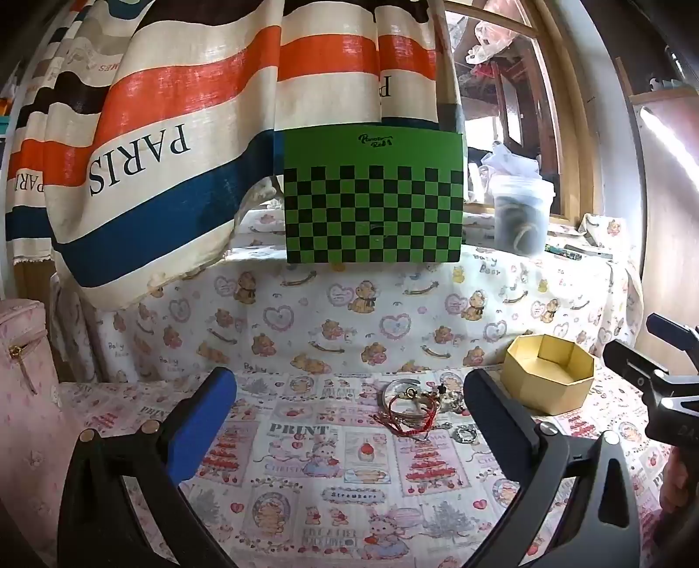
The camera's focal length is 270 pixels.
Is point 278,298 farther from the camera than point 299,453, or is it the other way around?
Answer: point 278,298
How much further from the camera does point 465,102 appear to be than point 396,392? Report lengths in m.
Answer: 0.916
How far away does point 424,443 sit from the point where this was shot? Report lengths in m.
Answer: 0.201
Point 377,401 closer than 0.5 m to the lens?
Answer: yes
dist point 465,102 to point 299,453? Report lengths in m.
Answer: 1.773
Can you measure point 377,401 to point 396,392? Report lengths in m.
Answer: 0.025
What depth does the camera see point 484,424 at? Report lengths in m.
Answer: 0.082
